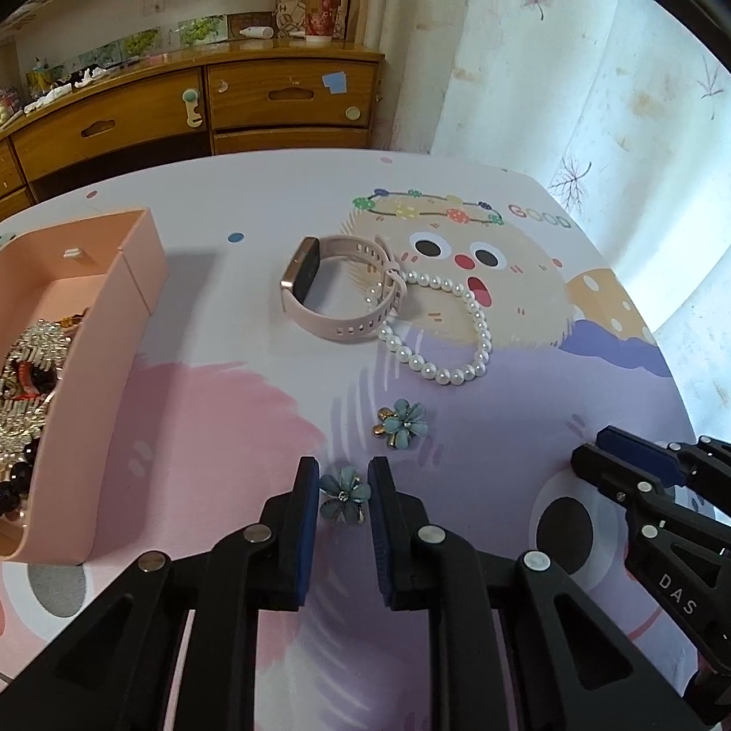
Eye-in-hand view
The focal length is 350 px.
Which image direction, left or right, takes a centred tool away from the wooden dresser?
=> right
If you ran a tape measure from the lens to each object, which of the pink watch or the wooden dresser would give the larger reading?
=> the wooden dresser
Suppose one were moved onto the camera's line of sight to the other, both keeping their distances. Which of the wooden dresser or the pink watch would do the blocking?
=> the pink watch
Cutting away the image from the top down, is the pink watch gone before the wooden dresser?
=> no
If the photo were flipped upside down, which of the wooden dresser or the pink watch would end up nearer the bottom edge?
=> the wooden dresser
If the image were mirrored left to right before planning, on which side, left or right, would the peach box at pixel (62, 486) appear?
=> right
